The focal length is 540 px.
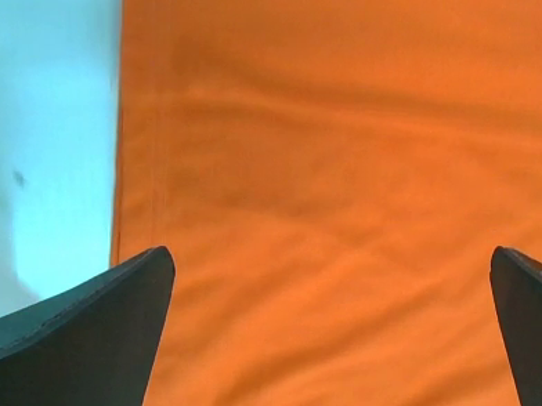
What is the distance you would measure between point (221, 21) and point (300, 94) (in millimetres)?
44

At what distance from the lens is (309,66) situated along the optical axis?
0.231 metres

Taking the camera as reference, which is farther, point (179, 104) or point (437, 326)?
point (437, 326)

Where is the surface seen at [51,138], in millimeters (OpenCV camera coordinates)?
(-89, -26, 232)

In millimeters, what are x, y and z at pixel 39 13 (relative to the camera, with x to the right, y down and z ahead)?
(-87, -72, 215)

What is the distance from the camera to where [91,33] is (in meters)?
0.220

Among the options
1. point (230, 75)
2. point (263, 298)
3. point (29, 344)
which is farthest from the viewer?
point (263, 298)

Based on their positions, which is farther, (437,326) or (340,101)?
(437,326)

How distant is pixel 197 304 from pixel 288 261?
0.048 meters

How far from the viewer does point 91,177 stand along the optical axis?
240 mm

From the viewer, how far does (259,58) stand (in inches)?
8.97

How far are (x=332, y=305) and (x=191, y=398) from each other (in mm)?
84

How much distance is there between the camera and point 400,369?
29.1 centimetres

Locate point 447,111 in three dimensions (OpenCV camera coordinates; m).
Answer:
(0.082, -0.043, 0.243)

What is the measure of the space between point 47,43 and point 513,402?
0.308m

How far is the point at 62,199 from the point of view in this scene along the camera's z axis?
24.1 centimetres

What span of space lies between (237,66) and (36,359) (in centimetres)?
16.3

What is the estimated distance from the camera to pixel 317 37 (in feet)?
0.745

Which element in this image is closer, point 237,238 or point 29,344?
point 29,344

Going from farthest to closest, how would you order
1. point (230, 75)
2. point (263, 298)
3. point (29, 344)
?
point (263, 298) > point (230, 75) > point (29, 344)

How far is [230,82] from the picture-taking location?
0.230 metres

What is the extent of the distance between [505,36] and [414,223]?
0.097 metres

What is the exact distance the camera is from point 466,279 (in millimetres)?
277
